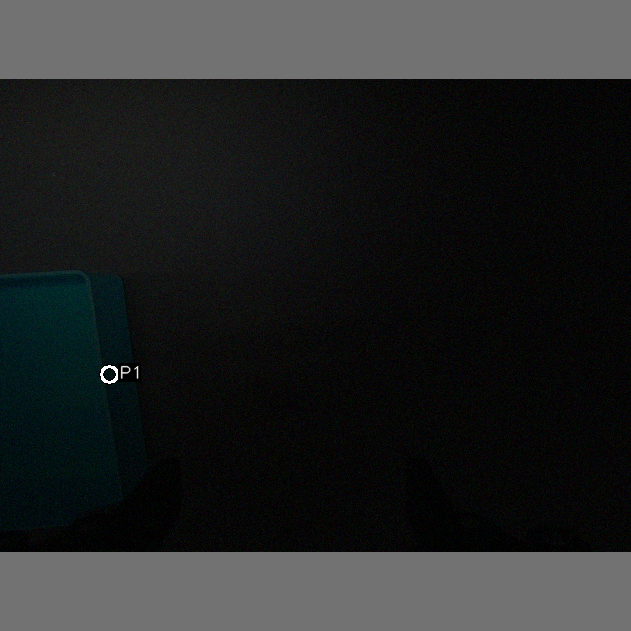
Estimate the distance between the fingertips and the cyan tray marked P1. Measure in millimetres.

I'd put it at 388 millimetres.

